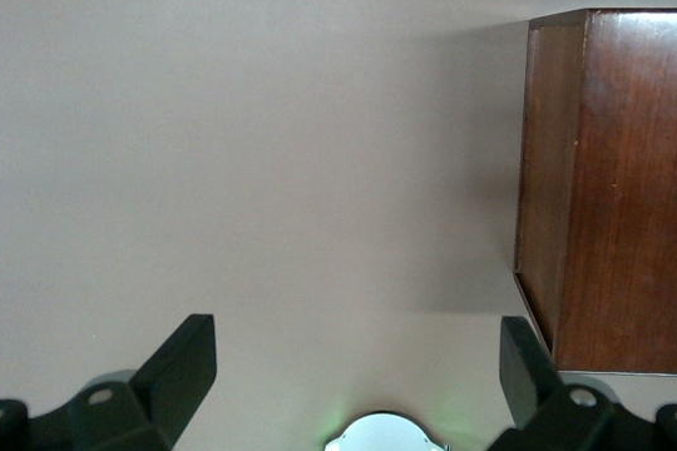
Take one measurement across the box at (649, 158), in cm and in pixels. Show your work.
Actual span ≈ 33.8 cm
Edges: (649, 10), (649, 371)
Span in pixels = 371 - 10 = 361 px
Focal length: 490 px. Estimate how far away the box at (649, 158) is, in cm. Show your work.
Depth = focal length * actual span / span in pixels = 490 * 33.8 / 361 = 45.9 cm
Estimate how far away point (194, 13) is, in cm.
62.4
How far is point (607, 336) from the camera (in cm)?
46.2
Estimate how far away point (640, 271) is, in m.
0.446
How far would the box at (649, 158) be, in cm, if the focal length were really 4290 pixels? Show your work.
Depth = focal length * actual span / span in pixels = 4290 * 33.8 / 361 = 401.7 cm
